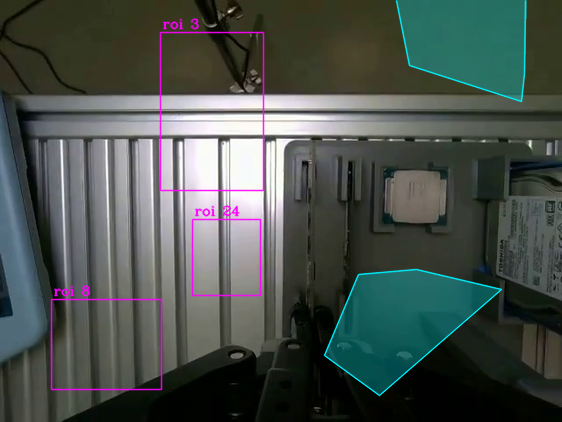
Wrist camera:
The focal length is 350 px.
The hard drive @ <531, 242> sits 22.8 centimetres from the camera.
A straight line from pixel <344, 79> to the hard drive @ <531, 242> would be 102.0 centimetres long.
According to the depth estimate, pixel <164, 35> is 114.9 centimetres from the camera.
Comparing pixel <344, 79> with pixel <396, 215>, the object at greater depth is pixel <344, 79>.
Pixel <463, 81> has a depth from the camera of 113.1 centimetres.
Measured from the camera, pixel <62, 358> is 30.8 centimetres away.
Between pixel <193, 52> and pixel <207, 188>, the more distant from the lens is pixel <193, 52>.
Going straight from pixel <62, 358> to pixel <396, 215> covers 31.8 centimetres.
